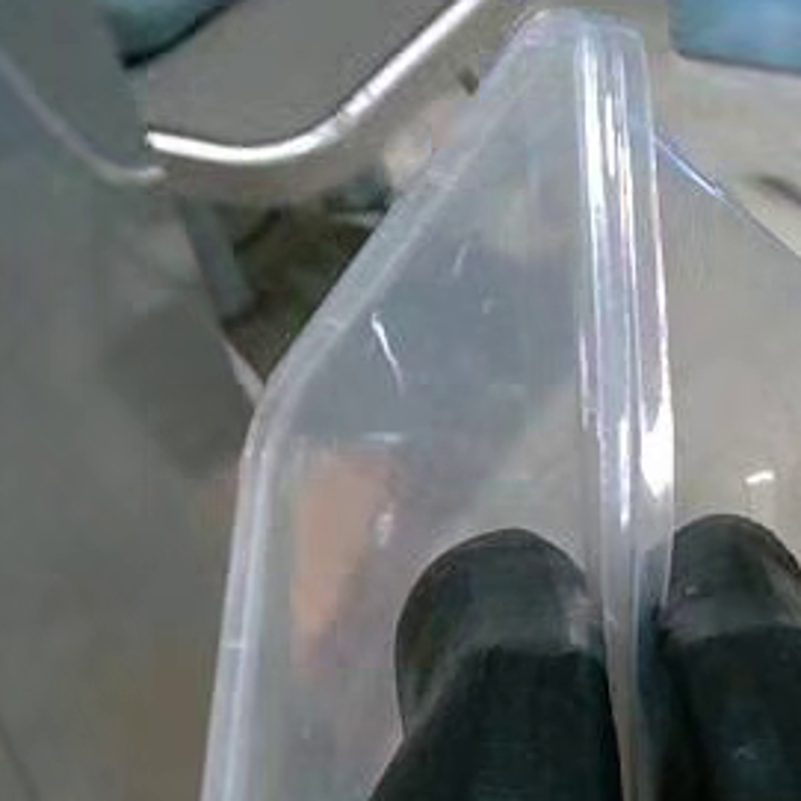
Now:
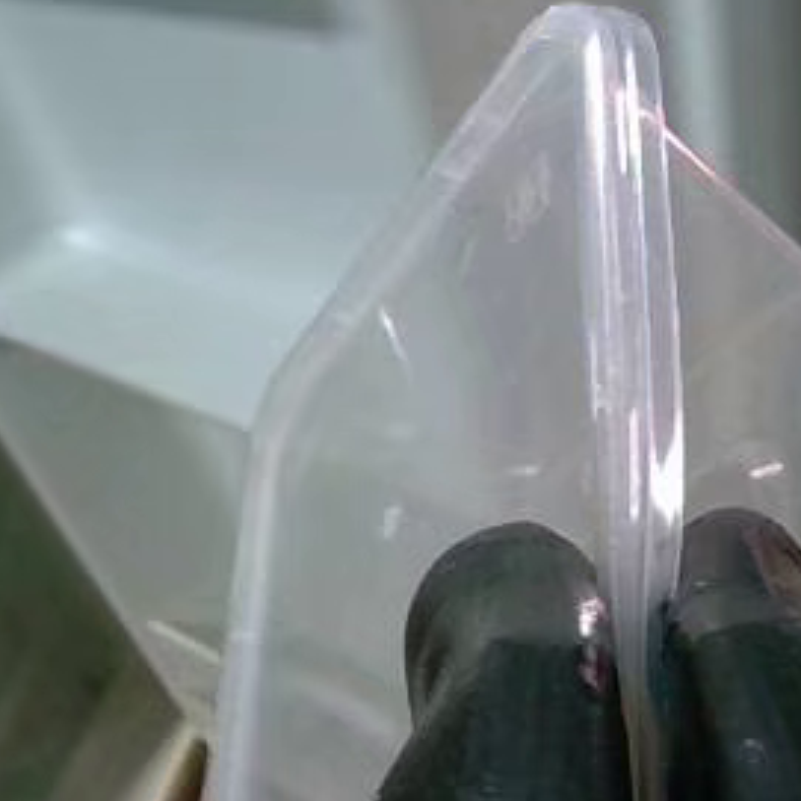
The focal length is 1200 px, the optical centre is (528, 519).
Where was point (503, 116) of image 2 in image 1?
moved
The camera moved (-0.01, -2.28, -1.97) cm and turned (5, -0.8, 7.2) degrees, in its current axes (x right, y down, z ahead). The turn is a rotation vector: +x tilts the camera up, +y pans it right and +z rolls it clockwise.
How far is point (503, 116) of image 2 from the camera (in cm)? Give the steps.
Match in image 1: it moved, so can't triangulate
Depth ≈ 13.2 cm
